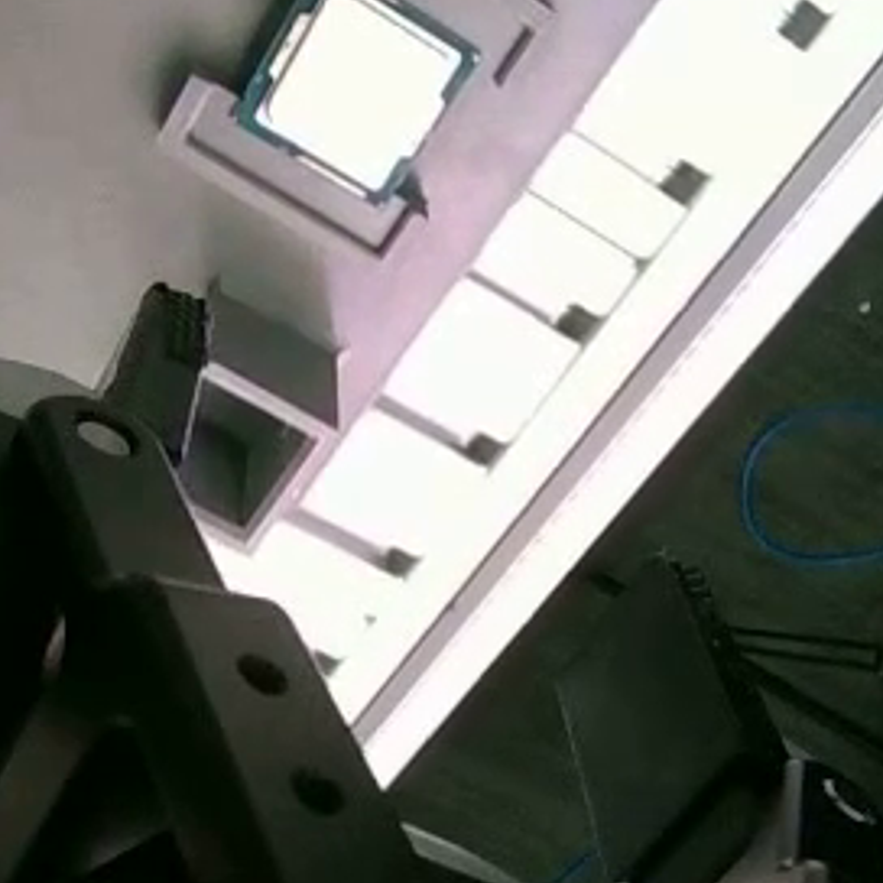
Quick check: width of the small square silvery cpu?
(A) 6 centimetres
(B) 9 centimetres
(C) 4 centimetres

(C) 4 centimetres

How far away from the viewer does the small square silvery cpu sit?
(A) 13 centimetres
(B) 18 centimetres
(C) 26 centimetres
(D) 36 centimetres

(C) 26 centimetres

